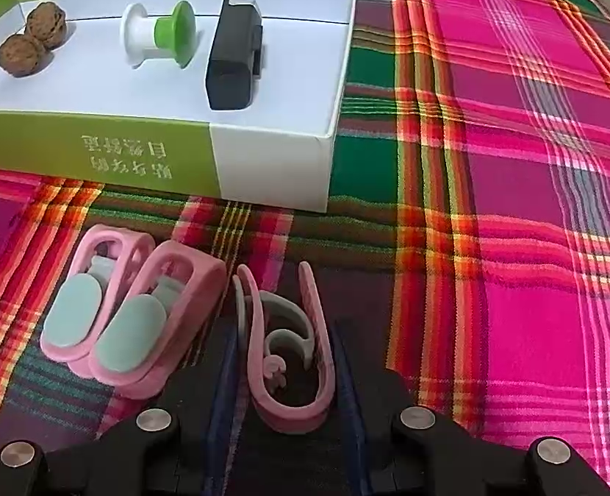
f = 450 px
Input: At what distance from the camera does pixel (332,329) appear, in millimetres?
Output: Its depth is about 113 millimetres.
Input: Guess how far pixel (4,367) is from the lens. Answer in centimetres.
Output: Somewhere near 11.9 centimetres.
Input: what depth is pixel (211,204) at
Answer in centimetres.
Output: 15.9 centimetres from the camera.
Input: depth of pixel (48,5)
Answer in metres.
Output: Depth: 0.213 metres.
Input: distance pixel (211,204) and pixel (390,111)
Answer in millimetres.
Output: I'd say 89 millimetres.
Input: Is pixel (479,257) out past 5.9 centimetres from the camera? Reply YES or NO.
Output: YES.
